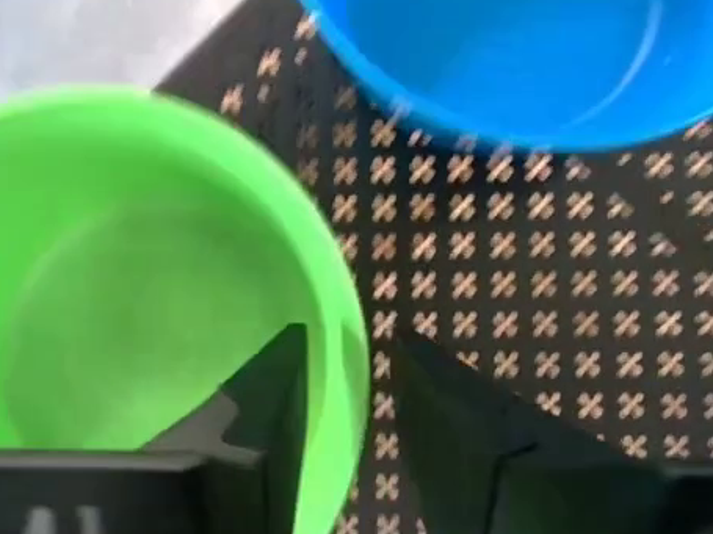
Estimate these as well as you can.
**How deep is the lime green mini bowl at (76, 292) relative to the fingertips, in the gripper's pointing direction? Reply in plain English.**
Around 4.5 cm forward.

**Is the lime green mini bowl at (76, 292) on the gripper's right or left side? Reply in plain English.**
Left, as far as I can tell.

